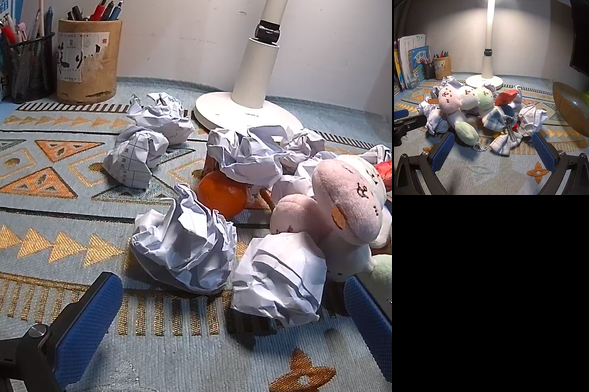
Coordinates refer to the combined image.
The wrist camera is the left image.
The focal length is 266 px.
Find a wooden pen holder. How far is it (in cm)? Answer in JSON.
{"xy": [88, 61], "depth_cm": 28.0}
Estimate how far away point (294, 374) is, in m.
0.129
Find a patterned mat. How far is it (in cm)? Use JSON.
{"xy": [17, 238], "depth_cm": 14.7}
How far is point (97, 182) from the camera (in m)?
0.213
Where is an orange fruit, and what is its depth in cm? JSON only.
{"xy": [224, 193], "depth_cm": 19.9}
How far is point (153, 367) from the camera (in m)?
0.117
